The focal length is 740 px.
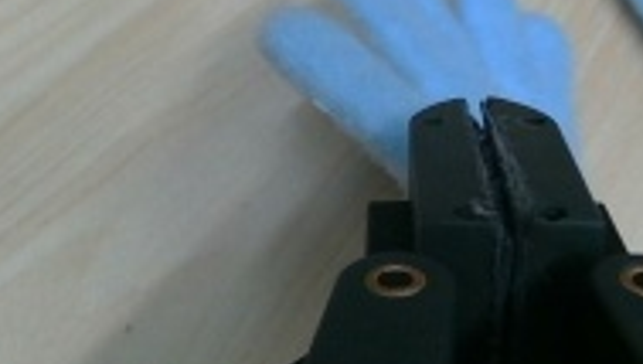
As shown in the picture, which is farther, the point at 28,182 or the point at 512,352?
the point at 28,182

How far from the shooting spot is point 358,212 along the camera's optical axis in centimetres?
16.0

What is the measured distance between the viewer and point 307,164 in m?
0.163

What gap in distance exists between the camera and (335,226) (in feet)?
0.518

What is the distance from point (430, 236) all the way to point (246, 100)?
0.309ft

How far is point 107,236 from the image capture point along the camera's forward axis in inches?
6.02

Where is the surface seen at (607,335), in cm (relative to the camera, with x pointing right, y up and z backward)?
(2.7, -1.4, -6.8)

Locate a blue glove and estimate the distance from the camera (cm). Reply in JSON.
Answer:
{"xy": [423, 28], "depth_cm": 16.5}

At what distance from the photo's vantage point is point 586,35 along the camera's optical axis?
0.186m

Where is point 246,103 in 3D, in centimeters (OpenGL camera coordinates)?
(-1.6, 1.8, -16.8)

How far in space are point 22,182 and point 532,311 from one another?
0.369 ft

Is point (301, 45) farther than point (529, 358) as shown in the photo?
Yes

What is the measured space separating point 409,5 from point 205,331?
8.5cm

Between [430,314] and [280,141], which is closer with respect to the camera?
[430,314]

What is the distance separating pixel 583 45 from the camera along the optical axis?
0.606 feet

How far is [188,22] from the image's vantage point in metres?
0.176

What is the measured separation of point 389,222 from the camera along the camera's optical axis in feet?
0.312

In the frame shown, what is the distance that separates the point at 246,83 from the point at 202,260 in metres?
0.042
